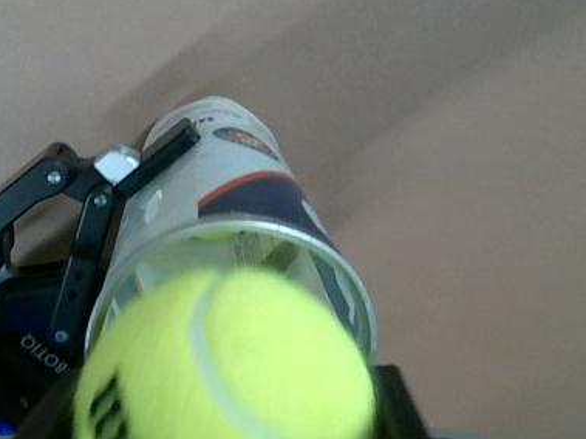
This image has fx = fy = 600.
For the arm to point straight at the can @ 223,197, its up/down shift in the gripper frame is 5 cm up.
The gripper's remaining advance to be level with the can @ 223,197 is 2 cm.
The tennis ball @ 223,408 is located 5 cm from the end effector's fingertips.
